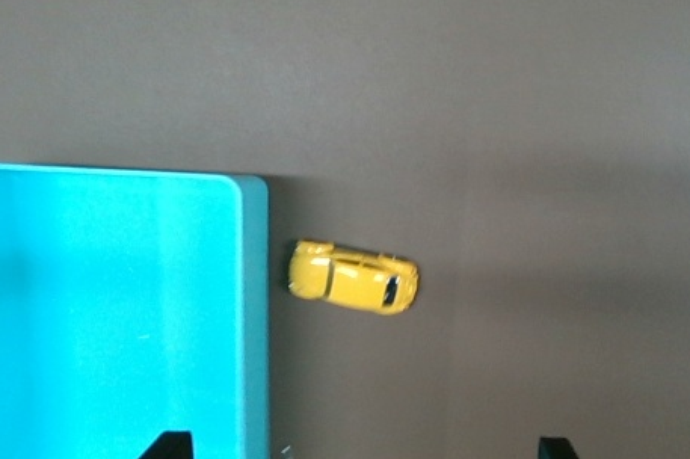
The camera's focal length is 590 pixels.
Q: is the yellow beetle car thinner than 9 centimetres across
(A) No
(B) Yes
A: B
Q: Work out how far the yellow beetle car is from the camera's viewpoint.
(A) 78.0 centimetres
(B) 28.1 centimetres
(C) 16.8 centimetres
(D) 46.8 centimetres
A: D
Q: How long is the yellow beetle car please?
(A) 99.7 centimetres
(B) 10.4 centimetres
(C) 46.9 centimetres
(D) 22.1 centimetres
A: B
